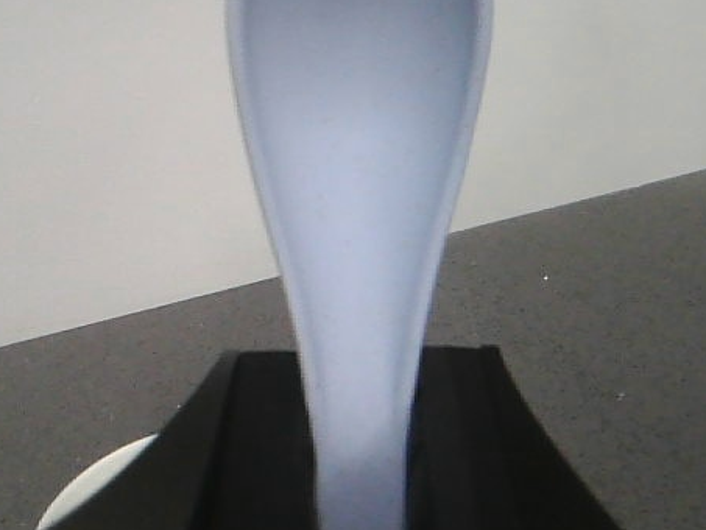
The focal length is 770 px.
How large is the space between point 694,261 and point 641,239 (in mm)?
54

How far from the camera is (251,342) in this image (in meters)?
0.636

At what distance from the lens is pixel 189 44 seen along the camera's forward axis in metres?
0.624

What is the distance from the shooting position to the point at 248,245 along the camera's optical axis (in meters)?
0.710

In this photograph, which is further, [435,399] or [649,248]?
[649,248]

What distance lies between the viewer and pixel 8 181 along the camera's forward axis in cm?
64.3

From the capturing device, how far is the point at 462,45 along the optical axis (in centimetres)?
10.4

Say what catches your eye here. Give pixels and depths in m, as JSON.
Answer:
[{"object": "spoon", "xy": [354, 178], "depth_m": 0.104}]

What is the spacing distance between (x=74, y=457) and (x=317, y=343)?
1.647 ft

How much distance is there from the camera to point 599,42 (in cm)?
68.9

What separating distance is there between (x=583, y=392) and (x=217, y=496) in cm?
46.4

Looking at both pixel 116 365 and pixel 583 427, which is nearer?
pixel 583 427

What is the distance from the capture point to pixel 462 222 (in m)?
0.745

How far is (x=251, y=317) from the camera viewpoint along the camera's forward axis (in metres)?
0.672

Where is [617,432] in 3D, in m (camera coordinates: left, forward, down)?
(-0.160, 0.474, 0.100)

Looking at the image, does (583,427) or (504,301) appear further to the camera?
(504,301)

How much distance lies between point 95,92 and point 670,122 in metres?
0.530

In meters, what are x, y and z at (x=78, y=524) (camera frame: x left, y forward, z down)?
(0.025, 0.073, 0.023)
